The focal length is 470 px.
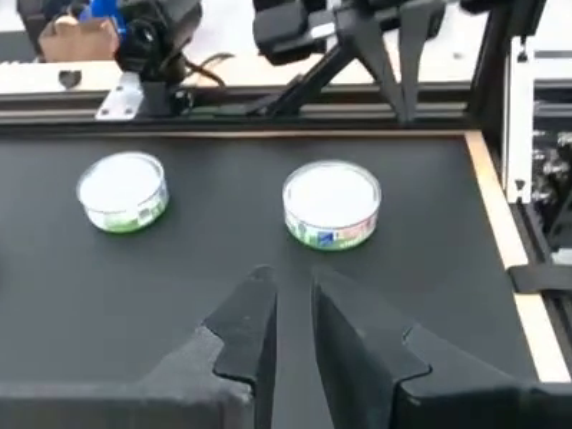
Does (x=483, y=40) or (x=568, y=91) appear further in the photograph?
(x=568, y=91)

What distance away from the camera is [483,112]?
1.644 ft

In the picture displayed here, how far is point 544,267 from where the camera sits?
0.389 metres

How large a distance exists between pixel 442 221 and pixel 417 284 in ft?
0.252

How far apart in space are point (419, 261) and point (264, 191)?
0.534 feet

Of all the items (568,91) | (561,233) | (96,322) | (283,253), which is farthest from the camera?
(561,233)

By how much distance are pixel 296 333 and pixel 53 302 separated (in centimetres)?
20.9

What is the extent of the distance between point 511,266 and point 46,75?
64.7 cm

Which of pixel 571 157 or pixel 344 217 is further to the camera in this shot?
pixel 571 157

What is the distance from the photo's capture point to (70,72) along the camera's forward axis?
0.633m

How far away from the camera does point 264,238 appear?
16.83 inches

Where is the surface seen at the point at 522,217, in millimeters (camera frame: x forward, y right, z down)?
(438, 212, 3)

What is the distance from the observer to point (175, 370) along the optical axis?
60 mm

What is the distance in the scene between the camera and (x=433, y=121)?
530 millimetres

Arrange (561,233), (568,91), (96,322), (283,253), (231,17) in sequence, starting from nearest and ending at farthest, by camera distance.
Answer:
(96,322) → (283,253) → (568,91) → (561,233) → (231,17)

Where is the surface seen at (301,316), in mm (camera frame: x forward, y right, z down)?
(370, 11, 80)

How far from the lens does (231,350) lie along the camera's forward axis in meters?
0.066

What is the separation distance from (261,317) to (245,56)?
628 mm

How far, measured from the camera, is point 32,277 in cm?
40.3

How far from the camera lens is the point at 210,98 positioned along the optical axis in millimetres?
567

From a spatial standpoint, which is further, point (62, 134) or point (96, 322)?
point (62, 134)

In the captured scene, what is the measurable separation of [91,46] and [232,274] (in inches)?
78.69

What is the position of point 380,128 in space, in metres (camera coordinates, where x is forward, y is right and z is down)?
(0.533, 0.105, -0.097)
